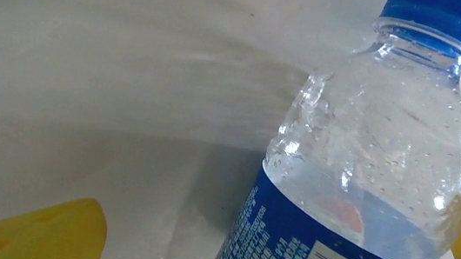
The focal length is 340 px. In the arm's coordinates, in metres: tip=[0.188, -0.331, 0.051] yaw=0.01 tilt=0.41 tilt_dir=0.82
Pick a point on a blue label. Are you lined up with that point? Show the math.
Blue label: at (277, 254)
Spot straight below the gripper: (275, 216)
Error right in the picture ≈ -0.002 m
Error up in the picture ≈ -0.005 m
Picture right, in the arm's axes = (cos(yaw), sin(yaw)) = (cos(0.01), sin(0.01)) = (1.000, 0.010)
Picture up, in the arm's axes = (-sin(yaw), cos(yaw)) = (-0.010, 1.000)
Move = error right * picture right + error up * picture up = -0.002 * (1.000, 0.010) + (-0.005) * (-0.010, 1.000) = (-0.002, -0.005) m
New position = tip + move = (0.188, -0.331) + (-0.002, -0.005) = (0.186, -0.336) m
Length of the move = sqrt((-0.002)^2 + (-0.005)^2) = 0.005 m
Lined up (within 0.02 m)? 0.005 < 0.02, so yes
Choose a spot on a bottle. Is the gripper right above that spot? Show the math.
Bottle: at (366, 191)
Spot straight below the gripper: (275, 216)
Error right in the picture ≈ 0.017 m
Error up in the picture ≈ 0.013 m
Picture right, in the arm's axes = (cos(yaw), sin(yaw)) = (cos(0.01), sin(0.01)) = (1.000, 0.010)
Picture up, in the arm's axes = (-sin(yaw), cos(yaw)) = (-0.010, 1.000)
Move = error right * picture right + error up * picture up = 0.017 * (1.000, 0.010) + 0.013 * (-0.010, 1.000) = (0.017, 0.013) m
New position = tip + move = (0.188, -0.331) + (0.017, 0.013) = (0.205, -0.318) m
Length of the move = sqrt(0.017^2 + 0.013^2) = 0.021 m
Lined up (within 0.02 m)? 0.021 >= 0.02, so no
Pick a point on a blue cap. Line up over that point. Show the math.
Blue cap: at (445, 0)
Spot straight below the gripper: (275, 216)
Error right in the picture ≈ 0.041 m
Error up in the picture ≈ 0.057 m
Picture right, in the arm's axes = (cos(yaw), sin(yaw)) = (cos(0.01), sin(0.01)) = (1.000, 0.010)
Picture up, in the arm's axes = (-sin(yaw), cos(yaw)) = (-0.010, 1.000)
Move = error right * picture right + error up * picture up = 0.041 * (1.000, 0.010) + 0.057 * (-0.010, 1.000) = (0.040, 0.057) m
New position = tip + move = (0.188, -0.331) + (0.040, 0.057) = (0.228, -0.274) m
Length of the move = sqrt(0.040^2 + 0.057^2) = 0.070 m
Lined up to begin with (within 0.02 m)? 0.070 >= 0.02, so no
